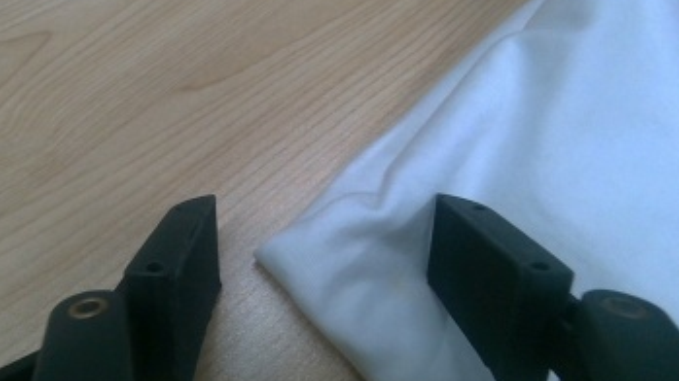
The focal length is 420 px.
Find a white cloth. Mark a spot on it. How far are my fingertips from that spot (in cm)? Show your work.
Where the fingertips would meet: at (316, 232), depth: about 11.4 cm
White cloth: at (547, 133), depth: about 10.9 cm
Ahead = object depth - fingertip depth = 10.9 - 11.4 = -0.5 cm
Right of the fingertips: about 6.0 cm
Down from the fingertips: about -2.6 cm
Distance = sqrt(ahead^2 + right^2 + down^2) = sqrt((-0.5)^2 + 6.0^2 + (-2.6)^2) = 6.6 cm
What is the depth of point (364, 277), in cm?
9.1
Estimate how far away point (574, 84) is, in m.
0.115
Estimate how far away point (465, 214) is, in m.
0.084
